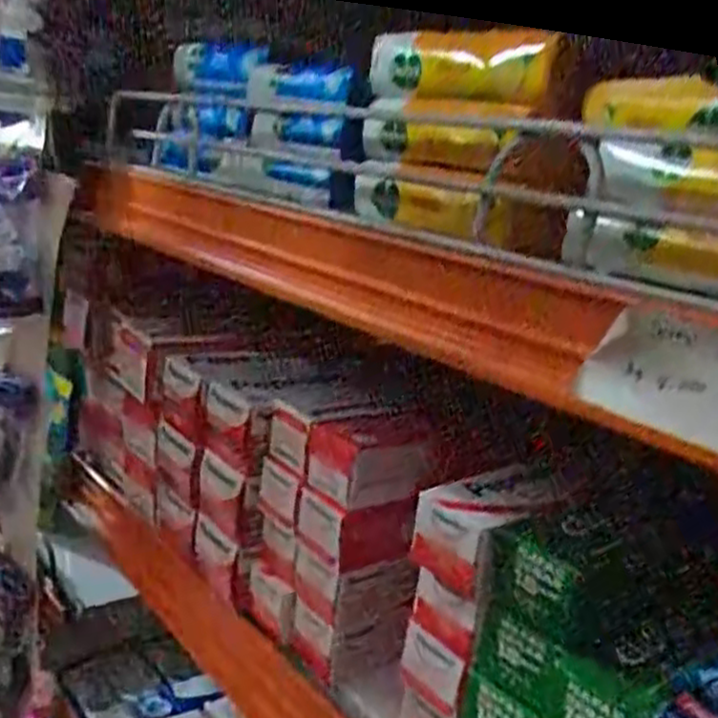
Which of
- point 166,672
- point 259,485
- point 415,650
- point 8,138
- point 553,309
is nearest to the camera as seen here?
point 553,309

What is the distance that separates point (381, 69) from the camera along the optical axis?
1.000ft

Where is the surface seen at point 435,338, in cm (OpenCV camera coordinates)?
(2.6, -0.7, 25.5)

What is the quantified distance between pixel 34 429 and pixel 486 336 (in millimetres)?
329

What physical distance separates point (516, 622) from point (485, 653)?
0.066ft

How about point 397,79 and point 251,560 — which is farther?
point 251,560

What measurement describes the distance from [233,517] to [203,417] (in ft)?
0.177

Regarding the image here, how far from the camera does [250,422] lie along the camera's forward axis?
1.193 ft

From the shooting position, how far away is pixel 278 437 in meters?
0.355

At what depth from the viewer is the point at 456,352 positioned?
24.7 cm

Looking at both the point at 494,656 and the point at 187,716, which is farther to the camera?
the point at 187,716

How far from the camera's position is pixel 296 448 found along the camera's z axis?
34.6 centimetres

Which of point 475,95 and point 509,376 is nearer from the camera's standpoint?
point 509,376

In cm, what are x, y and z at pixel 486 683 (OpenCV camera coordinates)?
(4.5, 11.5, 26.9)

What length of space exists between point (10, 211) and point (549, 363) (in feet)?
1.018

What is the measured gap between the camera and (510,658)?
26.1 centimetres

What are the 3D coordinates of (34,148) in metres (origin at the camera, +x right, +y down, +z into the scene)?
(-0.183, -0.119, 0.429)

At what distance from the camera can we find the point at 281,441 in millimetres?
354

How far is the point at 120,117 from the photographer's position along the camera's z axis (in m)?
0.442

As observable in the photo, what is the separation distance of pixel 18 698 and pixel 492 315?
448 mm

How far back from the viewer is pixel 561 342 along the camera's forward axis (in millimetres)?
220

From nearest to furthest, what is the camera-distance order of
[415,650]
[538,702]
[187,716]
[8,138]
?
[538,702] → [415,650] → [8,138] → [187,716]

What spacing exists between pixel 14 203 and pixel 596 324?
12.93 inches
